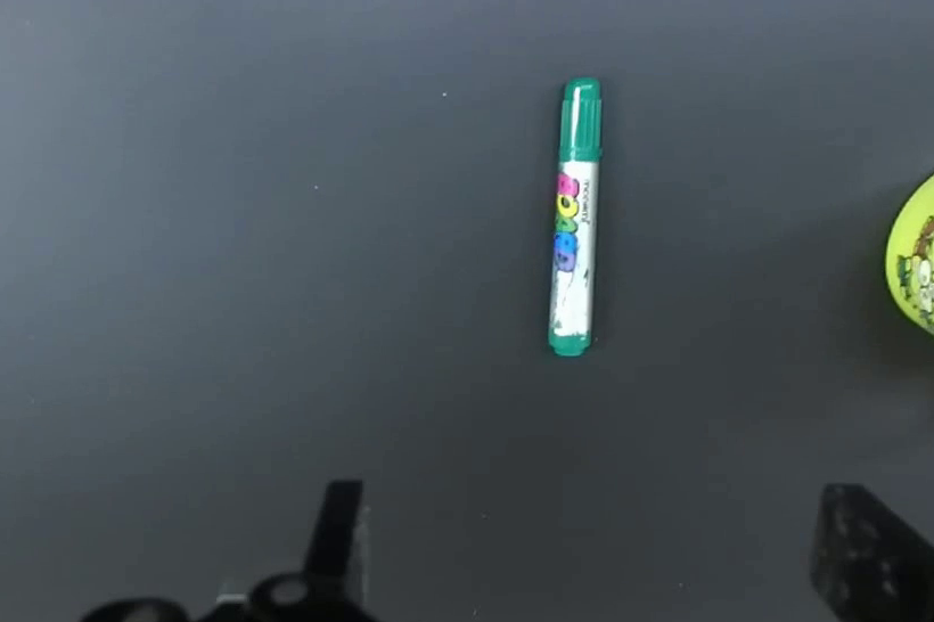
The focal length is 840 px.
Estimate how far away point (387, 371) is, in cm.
41.2
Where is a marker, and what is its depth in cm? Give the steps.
Position in the image: (579, 149)
Endpoints: (568, 356), (583, 77)
Apparent span = sqrt((583 - 568)^2 + (356 - 77)^2) = 279 px
True span ≈ 11.9 cm
Depth = focal length * true span / apparent span = 840 * 11.9 / 279 = 35.8 cm
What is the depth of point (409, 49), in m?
0.36
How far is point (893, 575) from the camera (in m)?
0.13
